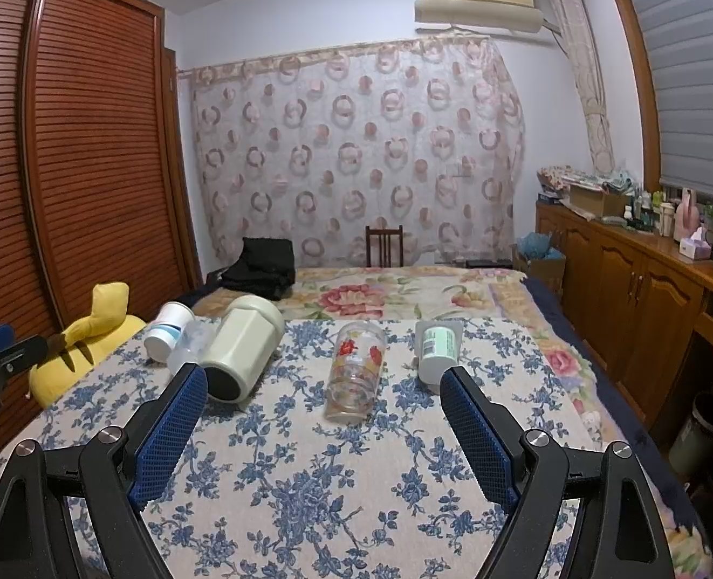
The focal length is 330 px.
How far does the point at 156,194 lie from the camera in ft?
3.794

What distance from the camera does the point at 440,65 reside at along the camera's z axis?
1.746 metres

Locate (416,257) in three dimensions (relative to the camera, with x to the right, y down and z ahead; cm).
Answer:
(41.5, -21.8, 225.1)

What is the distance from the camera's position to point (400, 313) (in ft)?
3.833

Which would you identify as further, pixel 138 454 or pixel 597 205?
pixel 597 205

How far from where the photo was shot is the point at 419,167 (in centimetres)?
202.8

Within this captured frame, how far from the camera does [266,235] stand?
89.36 inches

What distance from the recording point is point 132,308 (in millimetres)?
1023

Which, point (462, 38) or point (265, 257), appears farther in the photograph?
point (462, 38)

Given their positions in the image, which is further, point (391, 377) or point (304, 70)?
point (304, 70)

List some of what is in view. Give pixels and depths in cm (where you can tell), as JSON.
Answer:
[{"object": "tumbler", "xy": [242, 354], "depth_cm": 35.7}, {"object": "flowered glass", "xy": [355, 370]}]

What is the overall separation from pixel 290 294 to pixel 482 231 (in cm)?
140.7

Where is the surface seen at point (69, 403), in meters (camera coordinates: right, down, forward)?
(-0.396, 0.169, 0.315)

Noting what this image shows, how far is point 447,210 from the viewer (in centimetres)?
210.1

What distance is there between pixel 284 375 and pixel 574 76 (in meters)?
2.646

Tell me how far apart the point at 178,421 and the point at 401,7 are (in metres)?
2.490

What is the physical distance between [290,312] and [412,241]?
1245 mm

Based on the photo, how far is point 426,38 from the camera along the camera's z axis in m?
1.681
